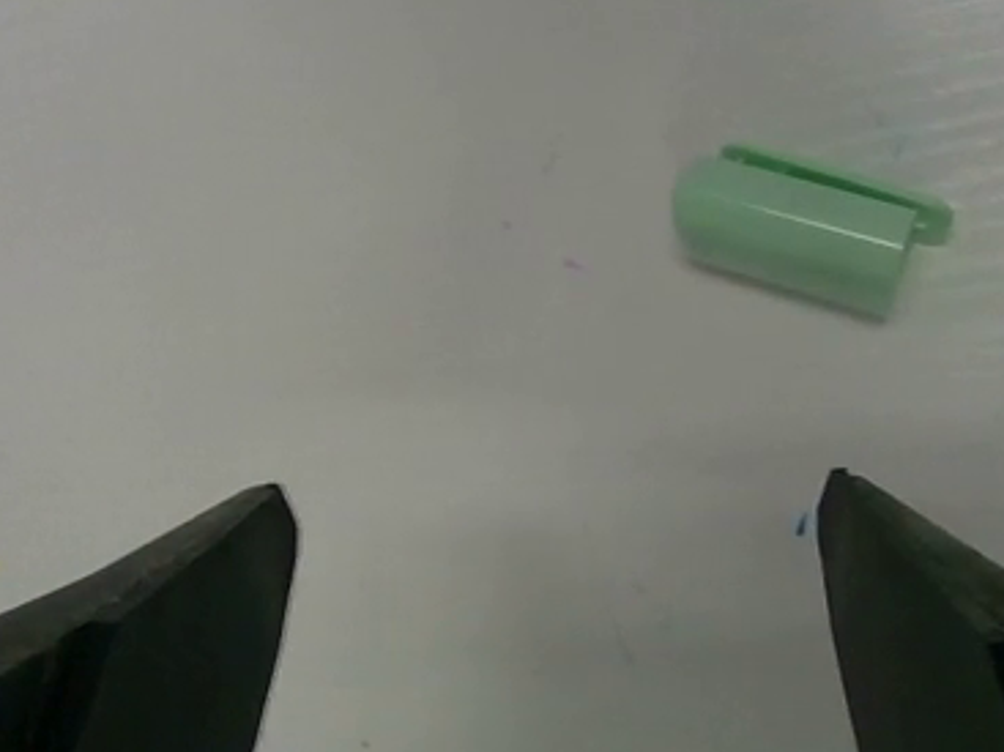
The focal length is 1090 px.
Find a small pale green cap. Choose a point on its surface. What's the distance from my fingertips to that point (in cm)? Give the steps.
Where the fingertips would meet: pixel (555, 506), depth ≈ 14.9 cm
Small pale green cap: pixel (797, 231), depth ≈ 17.8 cm
Forward = object depth - fingertip depth = 17.8 - 14.9 = 2.9 cm
Right of the fingertips ≈ 3.9 cm
Down from the fingertips ≈ -4.1 cm
Distance = √(forward² + right² + down²) = √(2.9² + 3.9² + (-4.1)²) = 6.4 cm
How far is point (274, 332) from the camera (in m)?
0.24
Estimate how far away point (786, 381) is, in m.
0.20
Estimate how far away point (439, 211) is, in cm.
22.0
